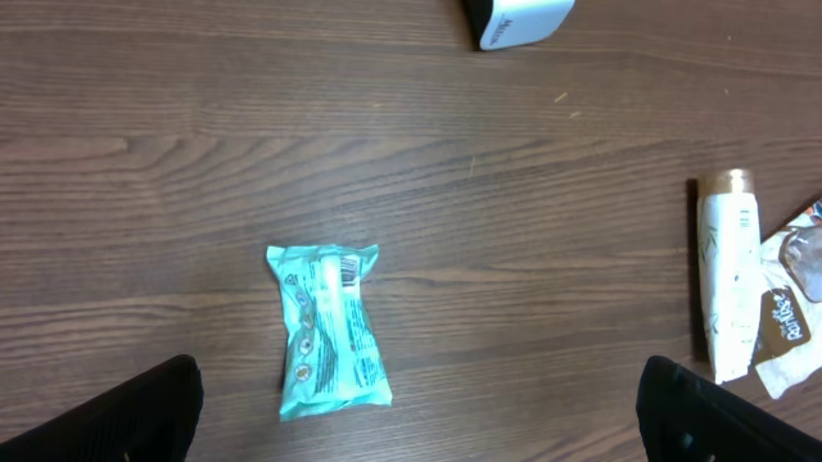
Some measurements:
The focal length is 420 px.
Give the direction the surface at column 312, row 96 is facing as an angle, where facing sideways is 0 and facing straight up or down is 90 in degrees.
90
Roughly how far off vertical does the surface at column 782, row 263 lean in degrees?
79
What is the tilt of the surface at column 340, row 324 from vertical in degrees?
89
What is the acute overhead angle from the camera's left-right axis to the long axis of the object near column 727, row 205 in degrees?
84
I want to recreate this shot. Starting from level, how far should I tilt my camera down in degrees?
73
